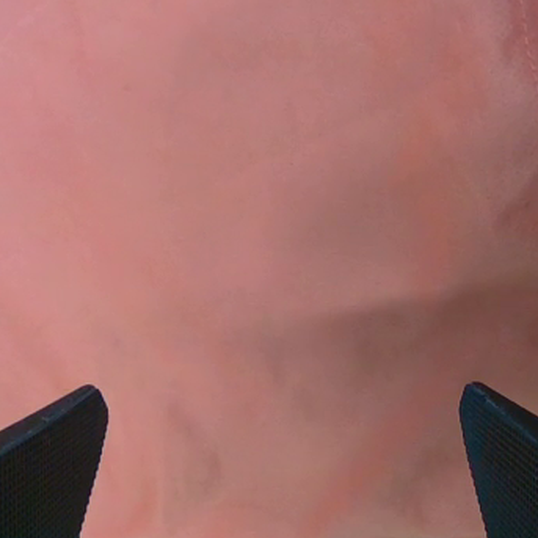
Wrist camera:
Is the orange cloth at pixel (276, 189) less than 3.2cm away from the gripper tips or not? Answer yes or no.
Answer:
No
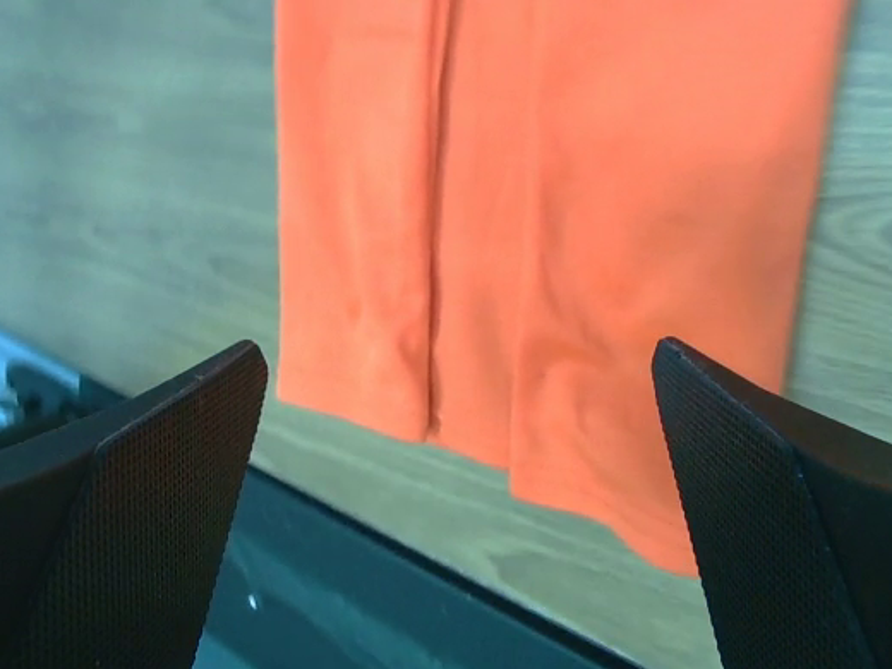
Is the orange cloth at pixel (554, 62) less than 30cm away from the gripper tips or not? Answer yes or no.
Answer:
Yes
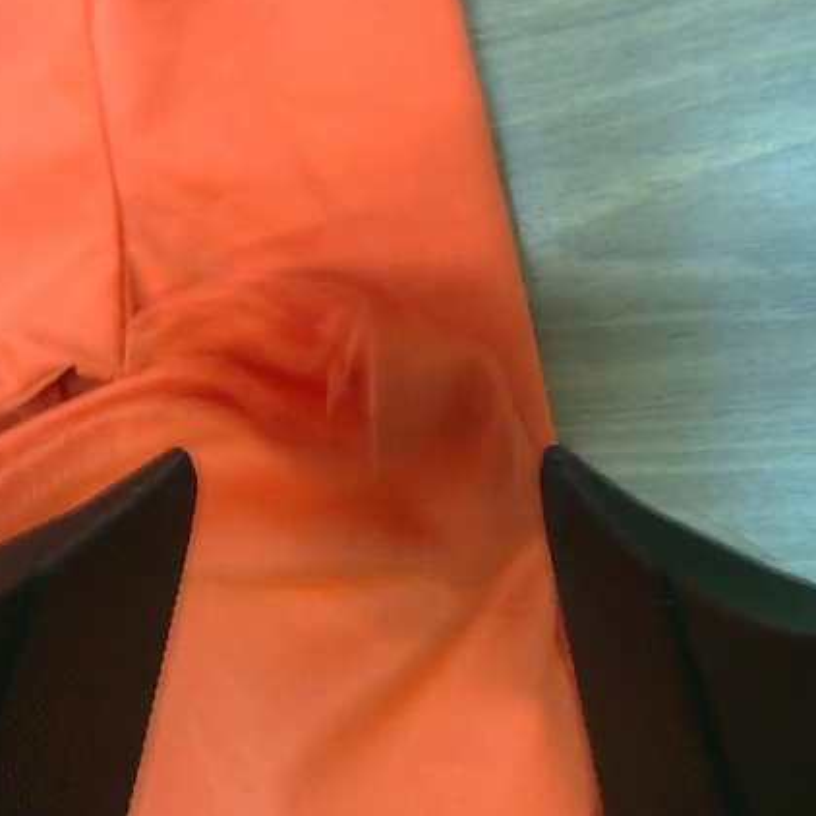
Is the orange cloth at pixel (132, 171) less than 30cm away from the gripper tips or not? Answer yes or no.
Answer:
Yes
